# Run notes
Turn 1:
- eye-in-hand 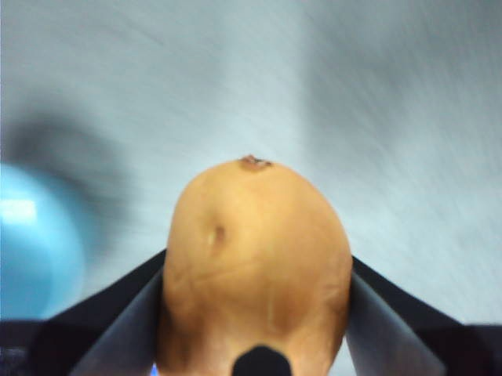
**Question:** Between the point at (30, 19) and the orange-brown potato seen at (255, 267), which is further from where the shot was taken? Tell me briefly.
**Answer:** the point at (30, 19)

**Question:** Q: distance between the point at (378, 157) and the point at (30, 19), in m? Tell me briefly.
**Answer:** Around 0.26 m.

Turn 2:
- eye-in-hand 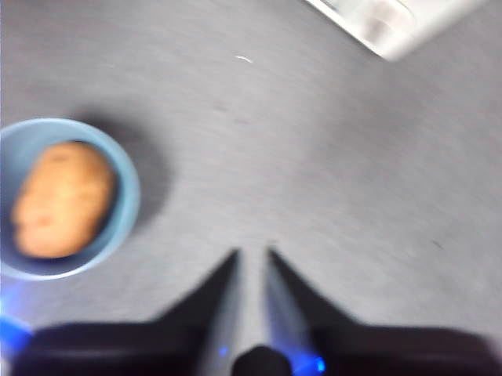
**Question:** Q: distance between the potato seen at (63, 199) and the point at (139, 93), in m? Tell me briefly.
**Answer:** It's about 0.12 m.

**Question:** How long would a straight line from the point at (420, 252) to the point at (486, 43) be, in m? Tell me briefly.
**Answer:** Best guess: 0.25 m.

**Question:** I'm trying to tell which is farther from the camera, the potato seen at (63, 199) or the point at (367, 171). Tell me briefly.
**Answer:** The point at (367, 171) lies farther out.

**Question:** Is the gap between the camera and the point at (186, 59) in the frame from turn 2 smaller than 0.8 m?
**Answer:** Yes.

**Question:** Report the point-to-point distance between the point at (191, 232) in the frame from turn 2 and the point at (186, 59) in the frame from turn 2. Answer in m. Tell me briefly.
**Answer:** 0.17 m

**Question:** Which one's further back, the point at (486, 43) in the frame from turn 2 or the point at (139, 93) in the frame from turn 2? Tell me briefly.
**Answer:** The point at (486, 43) in the frame from turn 2, it's more distant.

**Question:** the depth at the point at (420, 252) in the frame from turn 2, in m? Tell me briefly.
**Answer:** The camera is 0.38 m from the point at (420, 252) in the frame from turn 2.

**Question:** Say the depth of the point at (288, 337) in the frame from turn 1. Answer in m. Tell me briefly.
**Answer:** That's 0.08 m.

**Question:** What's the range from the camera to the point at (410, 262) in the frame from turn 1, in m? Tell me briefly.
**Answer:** 0.24 m from the camera.

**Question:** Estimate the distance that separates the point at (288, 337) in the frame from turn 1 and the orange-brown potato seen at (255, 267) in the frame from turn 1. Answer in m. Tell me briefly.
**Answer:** Straight line: 0.02 m.

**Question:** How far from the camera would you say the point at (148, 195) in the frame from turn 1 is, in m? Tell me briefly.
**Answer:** Around 0.26 m.

